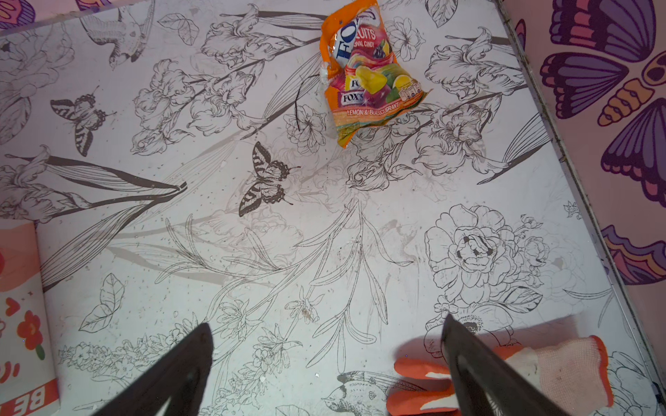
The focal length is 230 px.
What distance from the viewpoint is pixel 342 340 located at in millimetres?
260

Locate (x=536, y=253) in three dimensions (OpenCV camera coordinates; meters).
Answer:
(0.242, 0.053, 0.269)

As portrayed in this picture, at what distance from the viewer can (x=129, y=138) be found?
0.308m

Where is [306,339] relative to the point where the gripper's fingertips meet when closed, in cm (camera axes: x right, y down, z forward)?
(-2.4, 9.1, 16.6)

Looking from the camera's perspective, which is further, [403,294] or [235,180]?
[235,180]

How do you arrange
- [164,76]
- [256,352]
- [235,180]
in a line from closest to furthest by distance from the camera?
[256,352], [235,180], [164,76]

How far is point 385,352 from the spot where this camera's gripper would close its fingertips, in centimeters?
20.1

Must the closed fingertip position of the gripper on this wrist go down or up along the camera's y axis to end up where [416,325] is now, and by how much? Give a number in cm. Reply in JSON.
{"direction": "down", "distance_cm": 7.5}

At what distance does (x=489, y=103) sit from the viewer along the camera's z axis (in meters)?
0.302

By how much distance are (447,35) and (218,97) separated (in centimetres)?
32.2

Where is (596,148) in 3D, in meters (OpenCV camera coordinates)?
(0.344, -0.065, 0.299)

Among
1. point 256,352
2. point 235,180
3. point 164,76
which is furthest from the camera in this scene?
point 164,76

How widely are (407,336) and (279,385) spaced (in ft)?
0.488

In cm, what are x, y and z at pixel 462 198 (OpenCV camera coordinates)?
(16.3, -0.6, 28.3)

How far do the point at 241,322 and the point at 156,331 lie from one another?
0.097 meters

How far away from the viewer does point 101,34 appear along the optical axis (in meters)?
0.337

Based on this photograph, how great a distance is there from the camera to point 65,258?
0.284m

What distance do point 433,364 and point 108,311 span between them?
363mm

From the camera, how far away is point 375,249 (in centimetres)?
27.6

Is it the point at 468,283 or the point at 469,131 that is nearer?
the point at 468,283

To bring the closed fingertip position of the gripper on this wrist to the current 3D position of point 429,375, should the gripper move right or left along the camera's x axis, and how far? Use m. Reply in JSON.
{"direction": "right", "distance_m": 0.100}

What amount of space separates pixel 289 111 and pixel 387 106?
0.415ft

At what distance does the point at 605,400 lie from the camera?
234 millimetres

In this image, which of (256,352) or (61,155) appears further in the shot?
(61,155)

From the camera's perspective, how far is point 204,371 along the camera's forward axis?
90 mm

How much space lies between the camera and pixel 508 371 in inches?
2.68

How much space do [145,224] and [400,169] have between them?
0.322 metres
